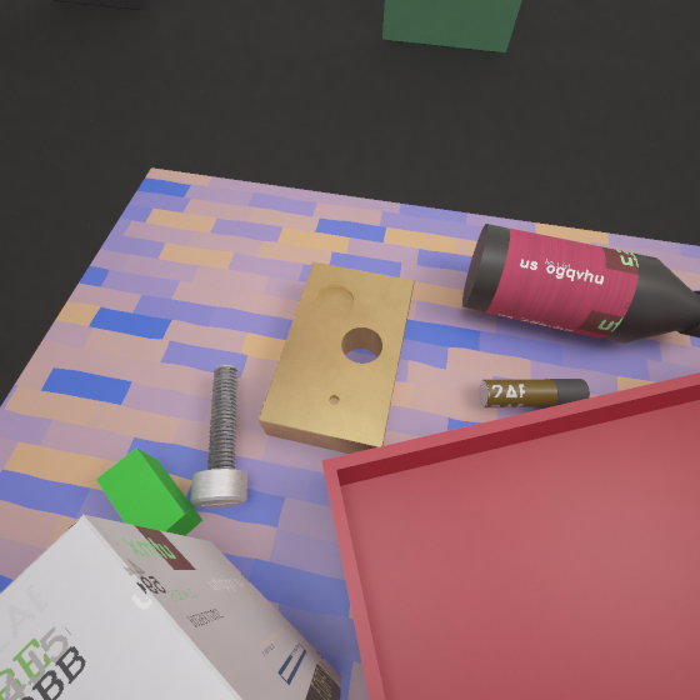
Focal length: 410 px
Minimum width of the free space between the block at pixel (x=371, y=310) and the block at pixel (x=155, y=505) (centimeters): 6
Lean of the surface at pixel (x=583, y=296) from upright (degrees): 40
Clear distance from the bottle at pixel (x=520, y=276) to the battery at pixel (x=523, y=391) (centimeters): 3
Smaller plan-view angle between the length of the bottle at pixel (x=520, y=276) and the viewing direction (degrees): 75
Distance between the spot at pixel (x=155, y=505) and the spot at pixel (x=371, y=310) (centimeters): 17
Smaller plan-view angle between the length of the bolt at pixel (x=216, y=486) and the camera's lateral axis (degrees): 85
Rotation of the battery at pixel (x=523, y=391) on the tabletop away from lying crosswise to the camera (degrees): 0
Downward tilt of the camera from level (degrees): 62
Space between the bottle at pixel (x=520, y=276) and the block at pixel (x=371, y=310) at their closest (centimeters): 4
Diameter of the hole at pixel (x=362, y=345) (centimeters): 3
